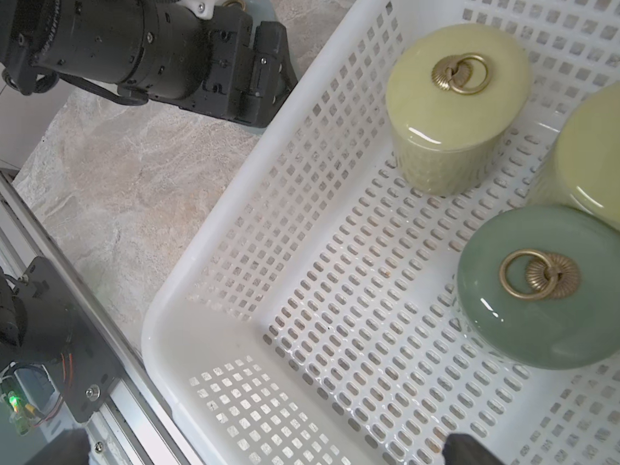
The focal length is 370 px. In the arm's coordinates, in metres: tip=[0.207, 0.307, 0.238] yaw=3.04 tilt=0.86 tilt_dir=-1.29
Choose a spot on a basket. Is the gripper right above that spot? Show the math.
Basket: at (318, 362)
Spot straight below the gripper: (380, 389)
Offset right in the picture ≈ -0.051 m
Offset up in the picture ≈ 0.018 m
Picture right, in the arm's axes = (cos(yaw), sin(yaw)) = (cos(3.04), sin(3.04)) = (-0.995, 0.101)
Picture up, in the arm's axes = (-sin(yaw), cos(yaw)) = (-0.101, -0.995)
Move = offset right * picture right + offset up * picture up = -0.051 * (-0.995, 0.101) + 0.018 * (-0.101, -0.995) = (0.049, -0.023) m
New position = tip + move = (0.207, 0.307) + (0.049, -0.023) = (0.256, 0.284) m
Distance to move = sqrt(0.049^2 + (-0.023)^2) = 0.054 m
Lined up (within 0.02 m)? 0.054 >= 0.02, so no
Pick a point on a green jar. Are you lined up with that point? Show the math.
Green jar: at (548, 280)
Spot straight below the gripper: (380, 389)
Offset right in the picture ≈ 0.098 m
Offset up in the picture ≈ 0.055 m
Picture right, in the arm's axes = (cos(yaw), sin(yaw)) = (cos(3.04), sin(3.04)) = (-0.995, 0.101)
Picture up, in the arm's axes = (-sin(yaw), cos(yaw)) = (-0.101, -0.995)
Move = offset right * picture right + offset up * picture up = 0.098 * (-0.995, 0.101) + 0.055 * (-0.101, -0.995) = (-0.103, -0.045) m
New position = tip + move = (0.207, 0.307) + (-0.103, -0.045) = (0.104, 0.262) m
Distance to move = sqrt((-0.103)^2 + (-0.045)^2) = 0.112 m
Lined up (within 0.02 m)? 0.112 >= 0.02, so no
